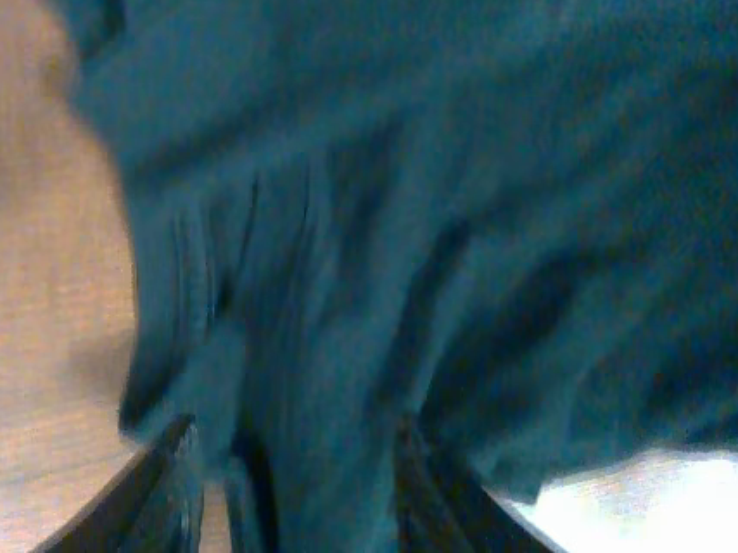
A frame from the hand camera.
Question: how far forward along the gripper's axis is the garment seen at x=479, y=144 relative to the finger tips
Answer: 12.4 cm

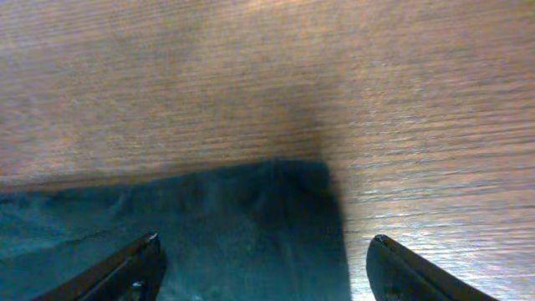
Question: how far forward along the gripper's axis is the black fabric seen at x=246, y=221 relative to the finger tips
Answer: 2.6 cm

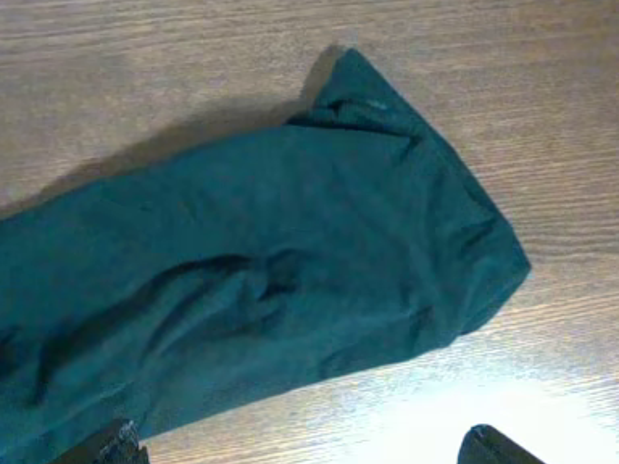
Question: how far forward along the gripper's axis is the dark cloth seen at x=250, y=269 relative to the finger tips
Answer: 18.4 cm

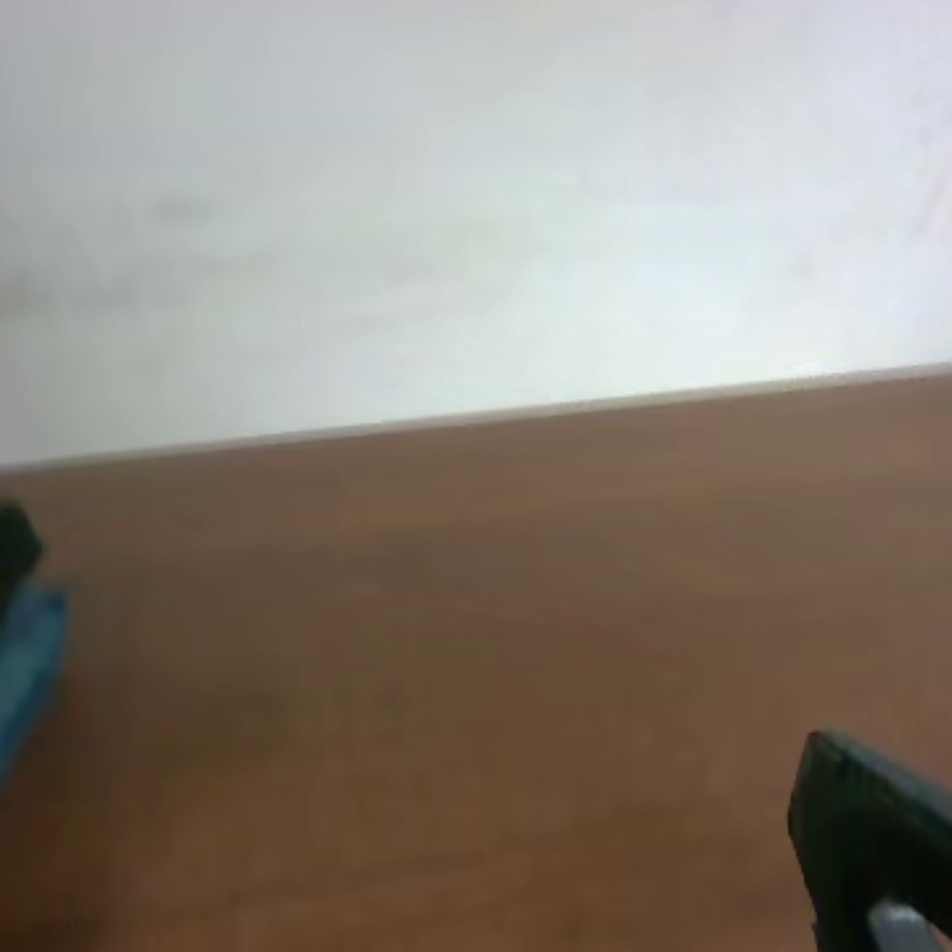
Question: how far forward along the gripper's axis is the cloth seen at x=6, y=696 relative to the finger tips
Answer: 21.7 cm

